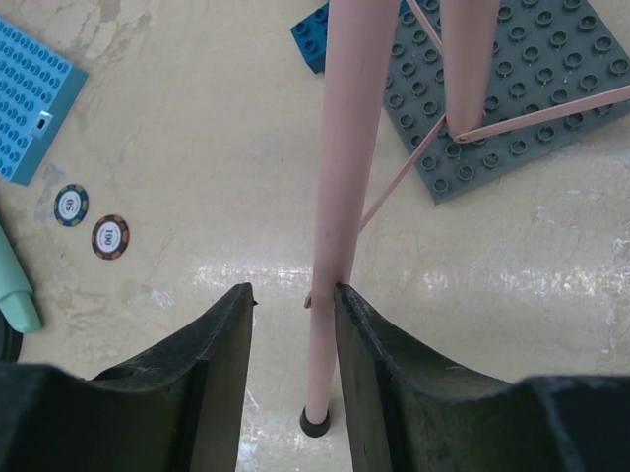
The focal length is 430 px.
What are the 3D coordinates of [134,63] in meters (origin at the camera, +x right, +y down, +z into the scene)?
(-0.165, -0.158, 0.382)

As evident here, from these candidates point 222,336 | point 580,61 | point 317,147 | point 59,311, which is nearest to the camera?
point 222,336

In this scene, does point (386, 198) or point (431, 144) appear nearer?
point (431, 144)

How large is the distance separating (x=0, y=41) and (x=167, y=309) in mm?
332

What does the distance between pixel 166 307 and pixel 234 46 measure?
22.1cm

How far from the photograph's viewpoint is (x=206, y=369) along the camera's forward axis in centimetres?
8.3

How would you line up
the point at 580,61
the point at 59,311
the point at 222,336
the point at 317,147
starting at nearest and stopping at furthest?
the point at 222,336 → the point at 580,61 → the point at 317,147 → the point at 59,311

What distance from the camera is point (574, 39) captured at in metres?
0.255

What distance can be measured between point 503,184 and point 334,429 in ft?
0.638

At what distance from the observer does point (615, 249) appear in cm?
25.2

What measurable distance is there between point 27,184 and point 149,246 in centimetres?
16.5

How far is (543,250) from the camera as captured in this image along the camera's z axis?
0.263m

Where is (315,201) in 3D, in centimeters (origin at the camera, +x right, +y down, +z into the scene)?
(0.0, -2.5, 31.1)

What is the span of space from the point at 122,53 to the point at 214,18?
9.8cm

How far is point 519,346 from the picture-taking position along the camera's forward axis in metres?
0.260

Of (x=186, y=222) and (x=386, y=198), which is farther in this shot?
(x=186, y=222)

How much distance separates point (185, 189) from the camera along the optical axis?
1.138 ft

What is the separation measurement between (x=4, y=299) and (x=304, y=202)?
282 mm

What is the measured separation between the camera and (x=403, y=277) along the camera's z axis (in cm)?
28.6

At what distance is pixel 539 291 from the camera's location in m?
0.260

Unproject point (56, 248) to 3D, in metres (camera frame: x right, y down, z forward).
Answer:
(-0.240, 0.011, 0.383)

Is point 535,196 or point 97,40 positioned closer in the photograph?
point 535,196

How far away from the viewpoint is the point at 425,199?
28.8cm
